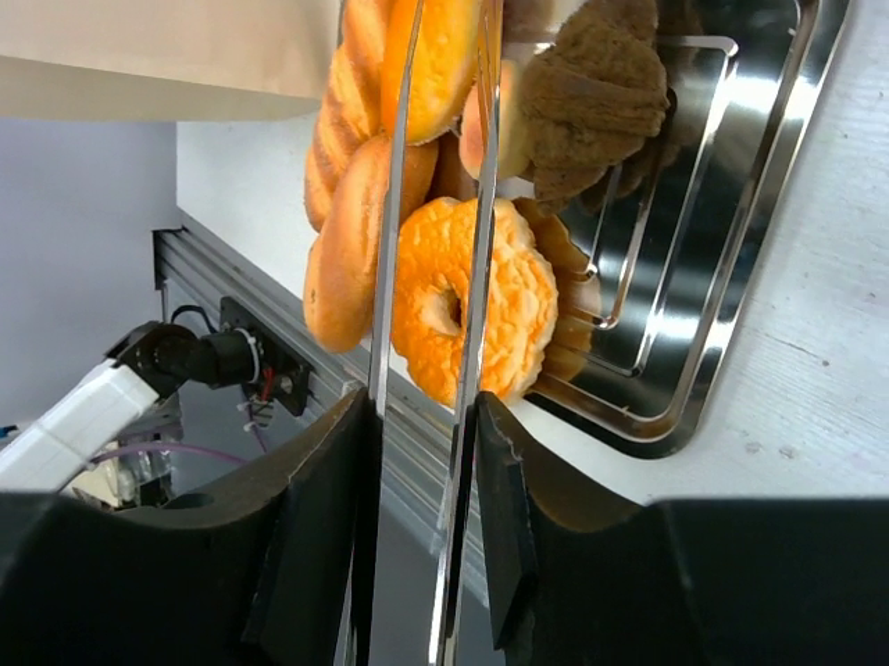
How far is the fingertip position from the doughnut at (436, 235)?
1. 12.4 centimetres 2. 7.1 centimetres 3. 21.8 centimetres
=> 3.
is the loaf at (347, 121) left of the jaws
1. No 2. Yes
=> 2.
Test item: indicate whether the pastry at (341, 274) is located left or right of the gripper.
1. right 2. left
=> 2.
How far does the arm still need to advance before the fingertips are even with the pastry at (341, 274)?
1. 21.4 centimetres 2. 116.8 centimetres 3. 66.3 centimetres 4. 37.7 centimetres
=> 1.
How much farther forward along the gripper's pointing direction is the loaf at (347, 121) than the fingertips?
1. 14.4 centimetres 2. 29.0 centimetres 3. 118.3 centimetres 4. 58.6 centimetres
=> 2.
